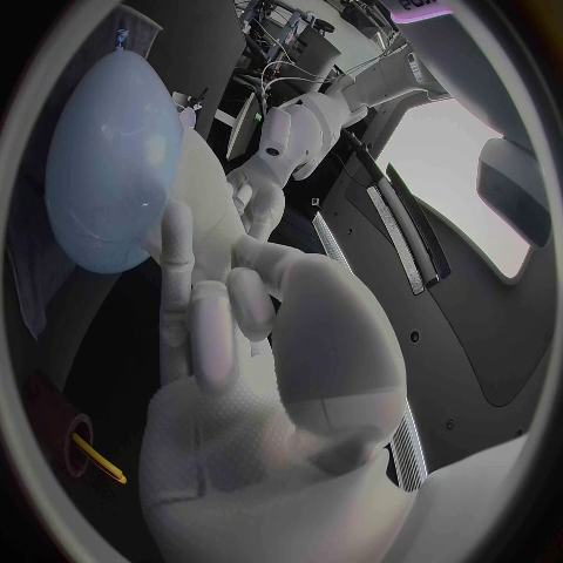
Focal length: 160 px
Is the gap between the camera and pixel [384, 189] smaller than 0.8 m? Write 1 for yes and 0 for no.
1
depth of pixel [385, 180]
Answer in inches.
About 17.9 in
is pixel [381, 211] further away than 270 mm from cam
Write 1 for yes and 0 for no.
1
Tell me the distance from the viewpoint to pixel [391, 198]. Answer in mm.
About 442 mm
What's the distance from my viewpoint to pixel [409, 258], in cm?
About 39.5 cm
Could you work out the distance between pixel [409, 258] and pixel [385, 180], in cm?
About 24.9 cm
